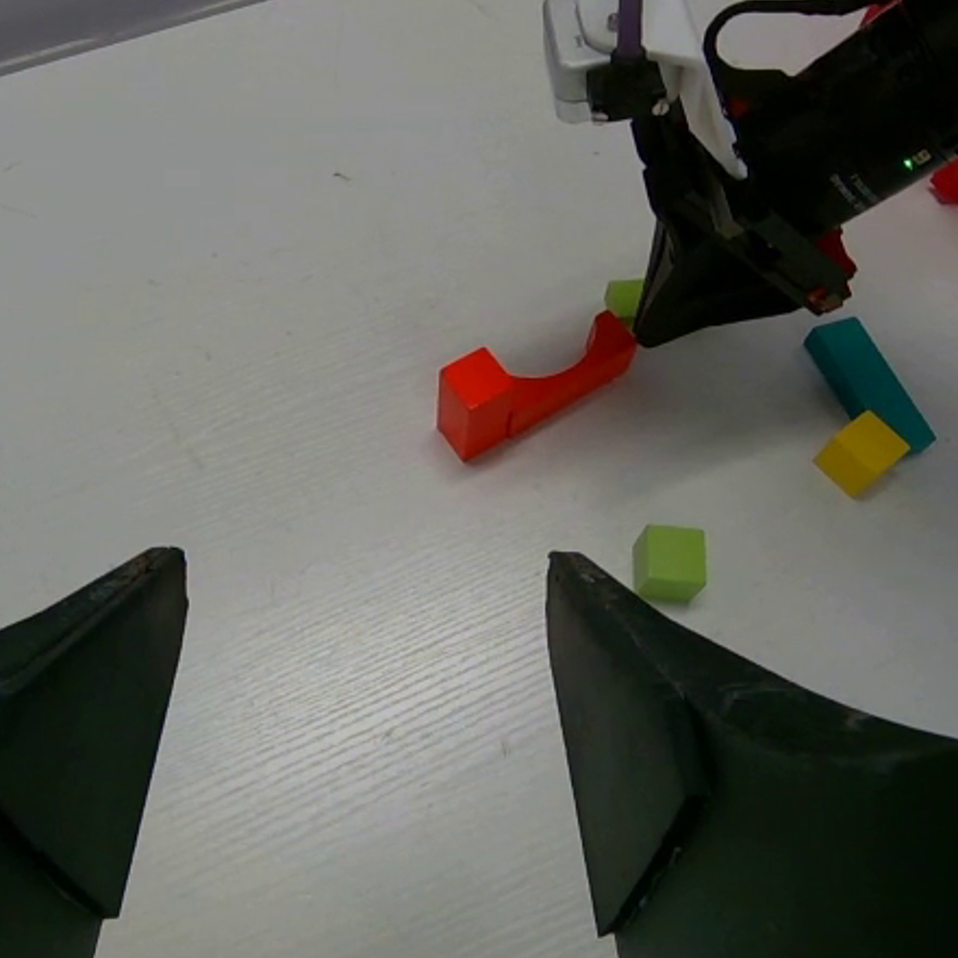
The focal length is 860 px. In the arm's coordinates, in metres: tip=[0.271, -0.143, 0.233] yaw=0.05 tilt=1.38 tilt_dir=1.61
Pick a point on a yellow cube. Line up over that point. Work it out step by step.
Yellow cube: at (859, 455)
Going straight down, the gripper lands at: (371, 775)
Error right in the picture ≈ 0.222 m
Error up in the picture ≈ 0.135 m
Picture right, in the arm's axes = (cos(yaw), sin(yaw)) = (cos(0.05), sin(0.05)) = (0.999, 0.050)
Picture up, in the arm's axes = (-sin(yaw), cos(yaw)) = (-0.050, 0.999)
Move = error right · picture right + error up · picture up = 0.222 · (0.999, 0.050) + 0.135 · (-0.050, 0.999) = (0.215, 0.146) m
Target = tip + move = (0.271, -0.143) + (0.215, 0.146) = (0.486, 0.003) m
Distance to move = √(0.215² + 0.146²) = 0.260 m
Already lined up (within 0.02 m)? 0.260 ≥ 0.02, so no
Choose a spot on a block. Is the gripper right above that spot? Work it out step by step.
Block: at (672, 552)
Going straight down, the gripper lands at: (371, 775)
Error right in the picture ≈ 0.127 m
Error up in the picture ≈ 0.086 m
Picture right, in the arm's axes = (cos(yaw), sin(yaw)) = (cos(0.05), sin(0.05)) = (0.999, 0.050)
Picture up, in the arm's axes = (-sin(yaw), cos(yaw)) = (-0.050, 0.999)
Move = error right · picture right + error up · picture up = 0.127 · (0.999, 0.050) + 0.086 · (-0.050, 0.999) = (0.123, 0.092) m
Target = tip + move = (0.271, -0.143) + (0.123, 0.092) = (0.394, -0.051) m
Distance to move = √(0.123² + 0.092²) = 0.154 m
Lined up (within 0.02 m)? 0.154 ≥ 0.02, so no
